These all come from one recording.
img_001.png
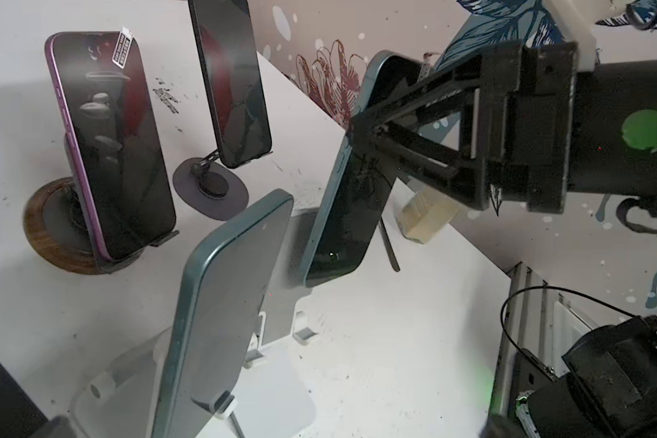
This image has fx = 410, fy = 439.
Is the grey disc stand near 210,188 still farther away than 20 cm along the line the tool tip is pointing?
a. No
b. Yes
b. Yes
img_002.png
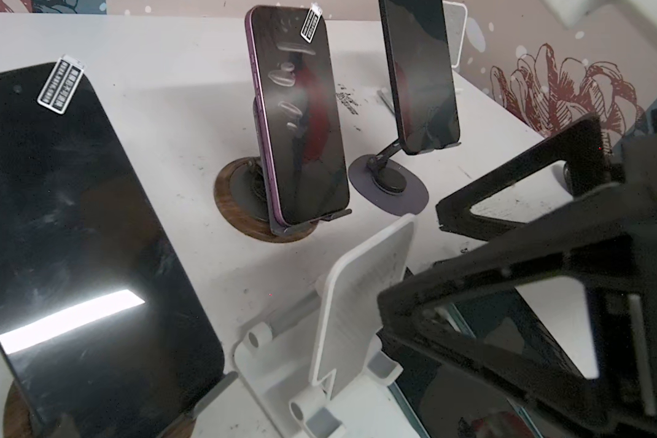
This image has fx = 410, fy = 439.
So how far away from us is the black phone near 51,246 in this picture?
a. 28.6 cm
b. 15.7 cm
b. 15.7 cm
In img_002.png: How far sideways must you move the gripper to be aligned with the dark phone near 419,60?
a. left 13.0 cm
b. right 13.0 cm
b. right 13.0 cm
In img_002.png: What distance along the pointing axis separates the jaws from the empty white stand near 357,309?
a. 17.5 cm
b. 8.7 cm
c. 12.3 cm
b. 8.7 cm
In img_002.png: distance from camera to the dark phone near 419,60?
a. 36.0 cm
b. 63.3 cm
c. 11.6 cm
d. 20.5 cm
a. 36.0 cm
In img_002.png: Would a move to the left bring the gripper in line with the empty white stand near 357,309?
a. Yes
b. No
b. No
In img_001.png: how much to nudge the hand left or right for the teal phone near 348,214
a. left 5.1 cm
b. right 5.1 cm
b. right 5.1 cm
